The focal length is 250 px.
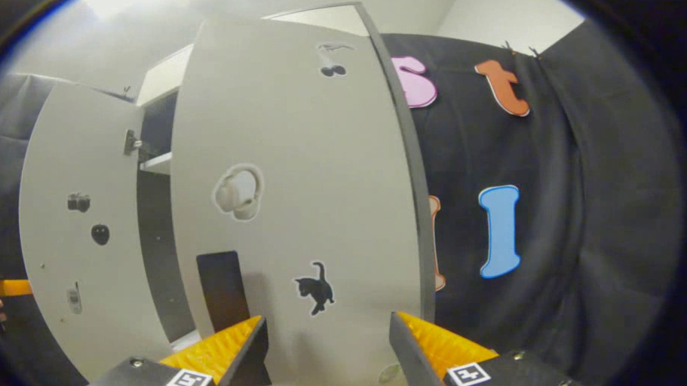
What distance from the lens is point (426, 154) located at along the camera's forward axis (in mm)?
675

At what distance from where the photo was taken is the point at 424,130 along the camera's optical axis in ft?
2.232

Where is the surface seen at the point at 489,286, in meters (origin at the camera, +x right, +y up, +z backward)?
(0.493, -0.330, -0.637)

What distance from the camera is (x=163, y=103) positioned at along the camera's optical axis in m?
0.393

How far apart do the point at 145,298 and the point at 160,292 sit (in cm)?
5.6

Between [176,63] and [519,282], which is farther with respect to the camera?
[519,282]

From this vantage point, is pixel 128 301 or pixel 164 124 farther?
pixel 164 124

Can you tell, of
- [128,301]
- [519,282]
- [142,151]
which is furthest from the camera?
[519,282]

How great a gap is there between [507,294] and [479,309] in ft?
0.388

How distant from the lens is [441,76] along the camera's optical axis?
689mm

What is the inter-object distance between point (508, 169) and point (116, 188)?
1.014 metres

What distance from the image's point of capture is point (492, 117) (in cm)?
67.1

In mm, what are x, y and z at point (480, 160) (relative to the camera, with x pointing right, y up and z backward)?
(428, 123, -666)

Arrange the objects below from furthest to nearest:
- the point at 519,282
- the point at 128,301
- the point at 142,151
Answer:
the point at 519,282 > the point at 142,151 > the point at 128,301

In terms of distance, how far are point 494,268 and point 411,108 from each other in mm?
624

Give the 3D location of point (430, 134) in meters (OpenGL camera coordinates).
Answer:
(0.261, 0.203, -0.679)

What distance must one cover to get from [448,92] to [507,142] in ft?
0.880

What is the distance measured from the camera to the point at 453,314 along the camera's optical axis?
0.638 meters

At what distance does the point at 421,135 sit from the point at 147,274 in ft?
2.623

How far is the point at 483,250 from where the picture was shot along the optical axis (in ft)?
2.128

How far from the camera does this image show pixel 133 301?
0.880 ft

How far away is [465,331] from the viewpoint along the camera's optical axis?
2.063 feet

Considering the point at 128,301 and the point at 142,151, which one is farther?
the point at 142,151
